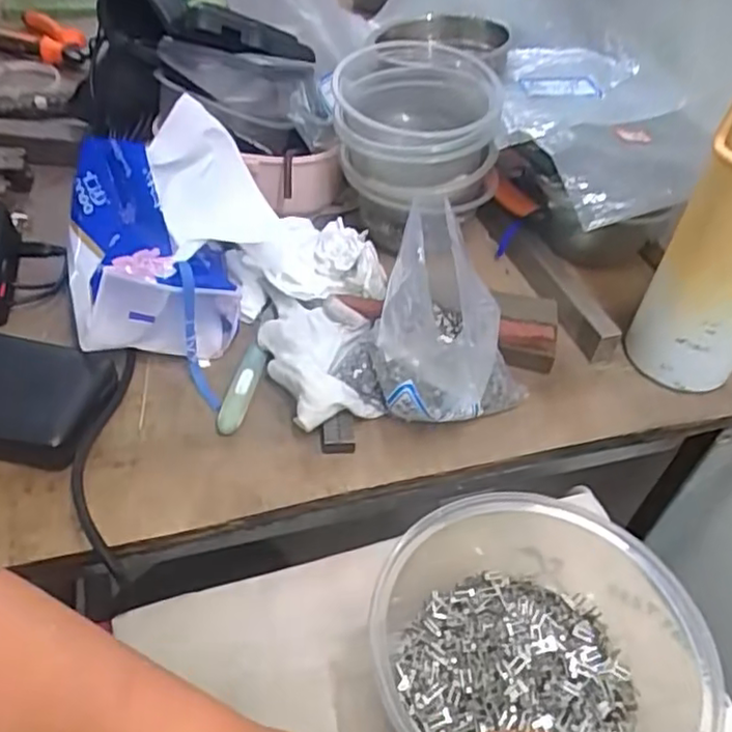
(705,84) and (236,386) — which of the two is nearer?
(236,386)

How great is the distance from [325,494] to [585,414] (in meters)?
0.173

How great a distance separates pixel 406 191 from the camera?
1.548 ft

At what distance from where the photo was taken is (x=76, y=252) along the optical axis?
0.438 m

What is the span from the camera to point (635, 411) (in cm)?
43.2

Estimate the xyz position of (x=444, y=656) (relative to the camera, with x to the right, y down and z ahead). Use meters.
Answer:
(0.036, 0.133, 0.315)

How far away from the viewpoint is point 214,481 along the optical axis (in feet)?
1.241

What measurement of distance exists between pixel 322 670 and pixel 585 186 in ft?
1.067

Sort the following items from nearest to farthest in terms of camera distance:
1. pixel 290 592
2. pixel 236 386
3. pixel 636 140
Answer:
pixel 290 592 → pixel 236 386 → pixel 636 140

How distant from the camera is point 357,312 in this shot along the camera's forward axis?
1.493 ft

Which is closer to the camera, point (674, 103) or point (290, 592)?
point (290, 592)

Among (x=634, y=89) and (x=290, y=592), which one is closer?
(x=290, y=592)

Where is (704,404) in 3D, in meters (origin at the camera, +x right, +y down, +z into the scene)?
(0.218, 0.025, 0.442)

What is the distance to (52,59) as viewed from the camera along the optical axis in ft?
2.299

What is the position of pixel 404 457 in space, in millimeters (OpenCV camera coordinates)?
(23, 54, 406)

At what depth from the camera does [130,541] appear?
35.5 cm

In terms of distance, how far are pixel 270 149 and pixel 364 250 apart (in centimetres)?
12.5

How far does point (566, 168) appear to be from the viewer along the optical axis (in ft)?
1.472

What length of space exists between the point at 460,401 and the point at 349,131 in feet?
0.694

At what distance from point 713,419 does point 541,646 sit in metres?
0.208

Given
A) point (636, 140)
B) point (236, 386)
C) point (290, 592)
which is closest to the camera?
point (290, 592)

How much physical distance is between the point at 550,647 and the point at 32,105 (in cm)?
61.0

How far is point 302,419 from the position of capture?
1.297 ft
